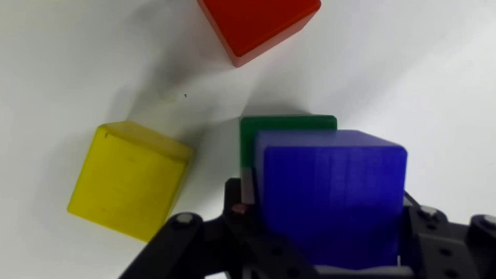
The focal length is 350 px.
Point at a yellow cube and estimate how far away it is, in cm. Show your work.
Location: (136, 163)
Edge pixels: (85, 161), (176, 196)
Apparent span = √((176 - 85)² + (196 - 161)²) = 97 px
True span ≈ 4.9 cm
Distance = focal length × true span / apparent span = 350 × 4.9 / 97 = 17.7 cm
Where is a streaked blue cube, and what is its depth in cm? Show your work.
Location: (329, 171)
Edge pixels: (259, 199), (402, 199)
Apparent span = 402 - 259 = 143 px
True span ≈ 5.1 cm
Distance = focal length × true span / apparent span = 350 × 5.1 / 143 = 12.5 cm
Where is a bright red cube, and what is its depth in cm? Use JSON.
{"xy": [258, 0], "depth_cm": 17.0}
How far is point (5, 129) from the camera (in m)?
0.223
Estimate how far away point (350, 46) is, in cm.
22.2
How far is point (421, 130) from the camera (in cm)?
23.0
